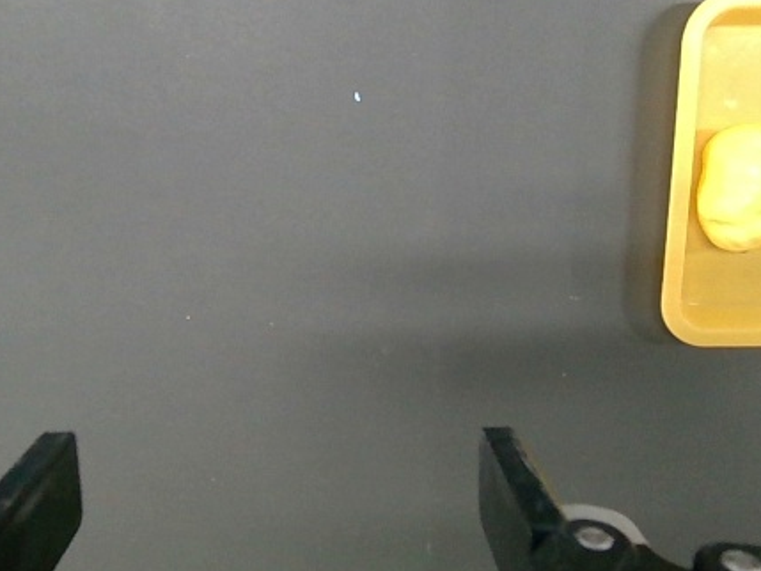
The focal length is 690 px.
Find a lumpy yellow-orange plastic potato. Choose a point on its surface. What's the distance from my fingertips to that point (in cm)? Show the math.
Where the fingertips would meet: at (281, 474), depth ≈ 16.4 cm
Lumpy yellow-orange plastic potato: at (751, 181), depth ≈ 47.3 cm
Forward = object depth - fingertip depth = 47.3 - 16.4 = 30.9 cm
Right of the fingertips ≈ 30.6 cm
Down from the fingertips ≈ -8.5 cm
Total distance = sqrt(forward^2 + right^2 + down^2) = sqrt(30.9^2 + 30.6^2 + (-8.5)^2) = 44.3 cm
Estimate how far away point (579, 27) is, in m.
0.509
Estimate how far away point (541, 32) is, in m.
0.510
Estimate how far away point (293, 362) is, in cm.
56.2
